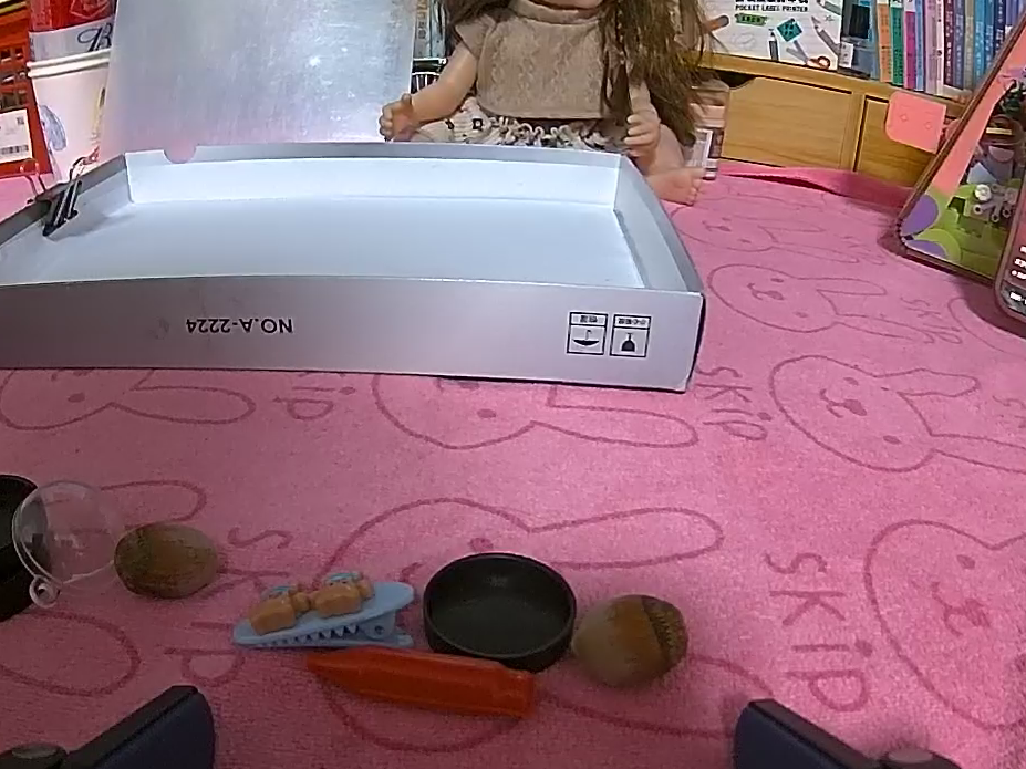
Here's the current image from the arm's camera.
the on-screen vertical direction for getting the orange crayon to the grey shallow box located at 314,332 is up
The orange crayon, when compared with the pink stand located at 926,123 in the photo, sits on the left.
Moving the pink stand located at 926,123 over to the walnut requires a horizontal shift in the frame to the left.
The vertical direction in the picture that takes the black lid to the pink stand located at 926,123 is up.
